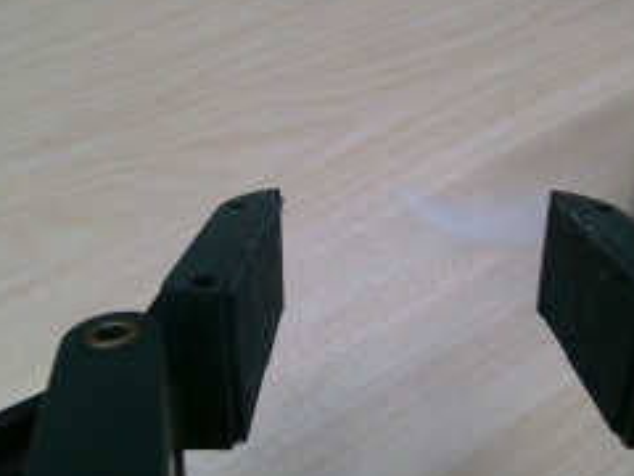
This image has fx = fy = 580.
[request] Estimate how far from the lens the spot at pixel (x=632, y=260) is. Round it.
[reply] 0.08 m
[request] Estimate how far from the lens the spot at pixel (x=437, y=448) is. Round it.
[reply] 0.15 m
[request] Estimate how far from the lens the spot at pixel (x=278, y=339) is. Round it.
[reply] 0.18 m
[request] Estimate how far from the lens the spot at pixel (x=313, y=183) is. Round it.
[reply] 0.22 m
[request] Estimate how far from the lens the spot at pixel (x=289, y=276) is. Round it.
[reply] 0.19 m
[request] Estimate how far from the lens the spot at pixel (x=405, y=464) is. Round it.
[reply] 0.15 m
